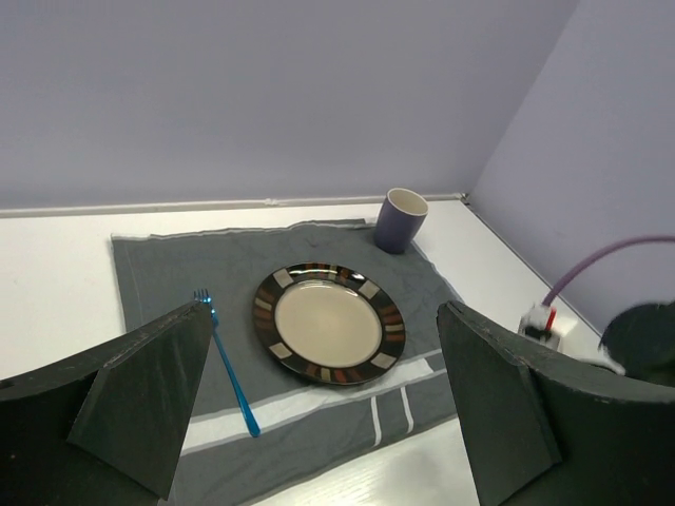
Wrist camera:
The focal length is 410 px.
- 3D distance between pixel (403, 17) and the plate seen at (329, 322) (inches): 19.8
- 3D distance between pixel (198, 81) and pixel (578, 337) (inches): 23.2
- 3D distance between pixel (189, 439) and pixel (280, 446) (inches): 3.8
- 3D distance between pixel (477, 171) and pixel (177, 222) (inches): 28.6
